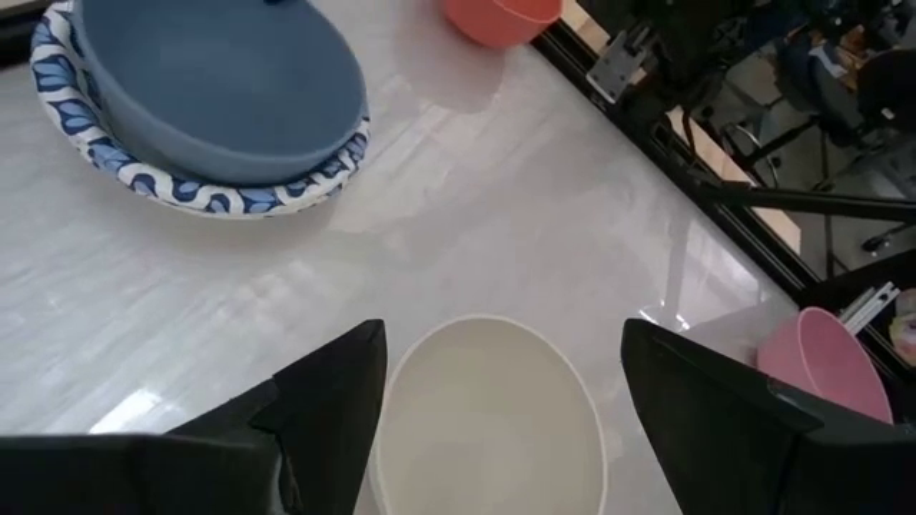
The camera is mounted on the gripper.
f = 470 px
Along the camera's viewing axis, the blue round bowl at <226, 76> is three hundred fifty-three millimetres out.
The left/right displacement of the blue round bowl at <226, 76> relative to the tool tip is one hundred ninety-two millimetres to the left.
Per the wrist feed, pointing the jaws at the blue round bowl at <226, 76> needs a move up.
